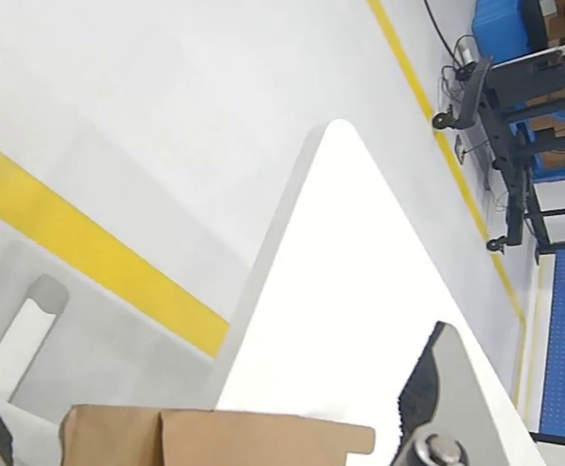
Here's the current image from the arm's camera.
For this photo, is the surface at (560, 141) or the table @ (359, 256) closer to the camera? Answer: The table @ (359, 256).
Where along the depth axis is the surface at (143, 214), counting from the camera (cm)? Answer: About 93.2 cm.
Estimate the camera's range to the surface at (508, 51). In cm, please. Answer: About 295.2 cm.
